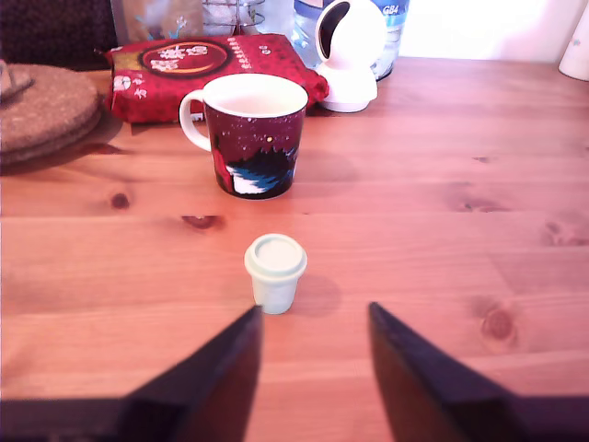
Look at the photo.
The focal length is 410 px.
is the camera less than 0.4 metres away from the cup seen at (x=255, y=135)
Yes
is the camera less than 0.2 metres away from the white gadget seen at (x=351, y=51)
No
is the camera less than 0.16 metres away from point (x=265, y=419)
No
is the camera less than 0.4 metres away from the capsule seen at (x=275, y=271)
Yes
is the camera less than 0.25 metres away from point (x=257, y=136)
No
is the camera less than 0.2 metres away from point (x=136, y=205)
No
